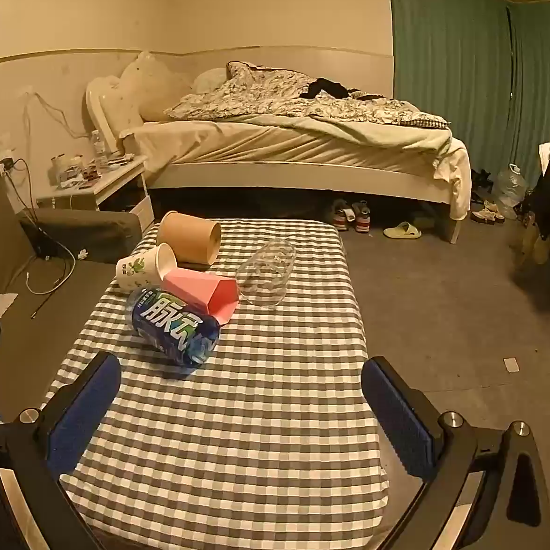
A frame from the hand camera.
Give me a length estimate for the blue-labelled plastic bottle located at column 175, row 327. 0.115 meters, roughly.
What's the distance to the white paper cup located at column 144, row 268 from the camera position? 0.398 meters from the camera.
Which one is closer up, the pink faceted cup located at column 207, row 293 or the blue-labelled plastic bottle located at column 175, row 327? The blue-labelled plastic bottle.
I'm wondering how far the white paper cup located at column 144, row 268 is from the plain brown paper cup located at column 191, row 237. Straight line: 0.093 meters.
